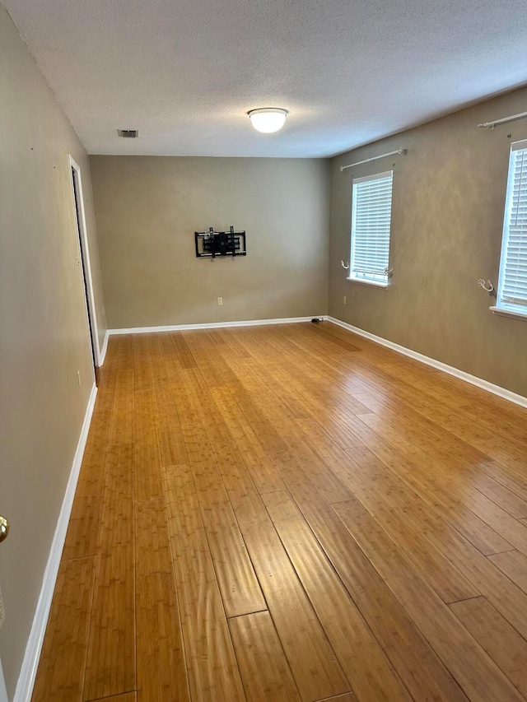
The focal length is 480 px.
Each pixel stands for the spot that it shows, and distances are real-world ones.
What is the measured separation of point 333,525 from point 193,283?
5.16 m

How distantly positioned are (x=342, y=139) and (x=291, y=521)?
461 cm

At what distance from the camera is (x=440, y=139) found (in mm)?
4535

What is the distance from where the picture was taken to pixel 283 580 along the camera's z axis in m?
1.96

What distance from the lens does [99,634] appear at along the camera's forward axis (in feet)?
5.62

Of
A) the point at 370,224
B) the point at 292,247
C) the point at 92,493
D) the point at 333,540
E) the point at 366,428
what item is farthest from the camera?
the point at 292,247

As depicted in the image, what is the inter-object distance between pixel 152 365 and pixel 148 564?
10.9ft

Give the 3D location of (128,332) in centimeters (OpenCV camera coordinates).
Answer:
(-193, -26, 681)

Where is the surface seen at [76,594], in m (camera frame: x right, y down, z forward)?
(-0.75, 0.97, 1.91)

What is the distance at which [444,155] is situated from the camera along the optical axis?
177 inches

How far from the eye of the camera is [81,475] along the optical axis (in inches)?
113

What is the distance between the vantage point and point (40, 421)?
80.7 inches

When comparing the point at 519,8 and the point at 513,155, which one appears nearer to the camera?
the point at 519,8

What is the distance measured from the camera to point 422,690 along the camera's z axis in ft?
4.88

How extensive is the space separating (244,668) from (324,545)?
2.34 ft

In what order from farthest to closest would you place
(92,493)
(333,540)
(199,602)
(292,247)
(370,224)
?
(292,247) > (370,224) > (92,493) > (333,540) > (199,602)

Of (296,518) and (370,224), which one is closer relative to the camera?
(296,518)

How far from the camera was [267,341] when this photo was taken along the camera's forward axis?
6273 millimetres

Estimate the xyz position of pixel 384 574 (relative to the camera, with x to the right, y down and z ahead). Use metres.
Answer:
(0.50, 0.93, 1.99)

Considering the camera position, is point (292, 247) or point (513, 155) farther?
point (292, 247)

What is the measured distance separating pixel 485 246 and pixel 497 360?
0.98m

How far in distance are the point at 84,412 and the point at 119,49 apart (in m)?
2.32

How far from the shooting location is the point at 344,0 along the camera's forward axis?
2.12 m
